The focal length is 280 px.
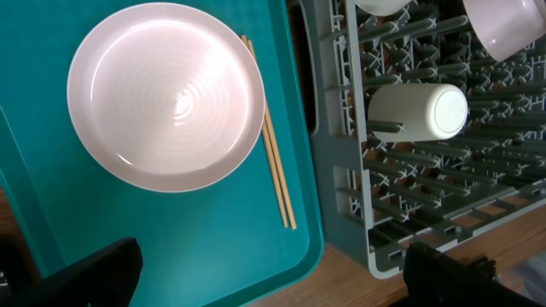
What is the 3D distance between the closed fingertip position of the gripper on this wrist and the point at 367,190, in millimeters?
212

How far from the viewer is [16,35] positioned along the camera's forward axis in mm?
242

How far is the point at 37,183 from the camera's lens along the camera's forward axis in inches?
10.32

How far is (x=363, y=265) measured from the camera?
0.31 meters

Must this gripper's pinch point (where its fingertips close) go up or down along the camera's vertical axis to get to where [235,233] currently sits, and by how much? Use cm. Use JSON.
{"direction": "down", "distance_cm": 6.3}

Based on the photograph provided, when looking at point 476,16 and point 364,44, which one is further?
point 364,44

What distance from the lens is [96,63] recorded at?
257 millimetres

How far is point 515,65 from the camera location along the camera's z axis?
0.45m

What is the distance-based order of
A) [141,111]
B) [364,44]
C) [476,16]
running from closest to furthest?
[141,111], [476,16], [364,44]

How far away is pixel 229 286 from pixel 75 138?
242 millimetres

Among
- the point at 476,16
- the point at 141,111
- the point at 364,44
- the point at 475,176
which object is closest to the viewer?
the point at 141,111

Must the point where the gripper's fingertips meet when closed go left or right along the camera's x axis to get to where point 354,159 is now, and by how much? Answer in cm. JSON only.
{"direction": "right", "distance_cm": 8.4}

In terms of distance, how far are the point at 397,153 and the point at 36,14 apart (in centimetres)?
43.0

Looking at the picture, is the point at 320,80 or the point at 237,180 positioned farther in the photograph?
the point at 237,180

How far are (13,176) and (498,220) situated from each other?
0.55 metres

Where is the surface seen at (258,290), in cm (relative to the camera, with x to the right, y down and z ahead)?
(-2.1, 17.5, 35.5)

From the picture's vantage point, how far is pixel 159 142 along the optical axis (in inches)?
11.47

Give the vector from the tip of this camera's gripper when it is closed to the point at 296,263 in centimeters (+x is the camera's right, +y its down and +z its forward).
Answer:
(3.2, 11.5, 28.4)

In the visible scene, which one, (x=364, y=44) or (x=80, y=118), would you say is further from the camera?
(x=364, y=44)

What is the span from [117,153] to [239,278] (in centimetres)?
20.9

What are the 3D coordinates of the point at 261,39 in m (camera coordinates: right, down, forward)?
(-0.014, -0.133, 0.319)

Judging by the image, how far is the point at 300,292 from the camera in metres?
0.39

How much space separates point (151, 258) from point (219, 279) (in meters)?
0.09

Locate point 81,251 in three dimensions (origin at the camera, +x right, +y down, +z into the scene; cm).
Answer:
(-19.9, 10.0, 28.4)

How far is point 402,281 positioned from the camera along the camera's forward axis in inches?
18.14

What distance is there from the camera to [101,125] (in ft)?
0.88

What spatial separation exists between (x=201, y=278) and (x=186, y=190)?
0.12 m
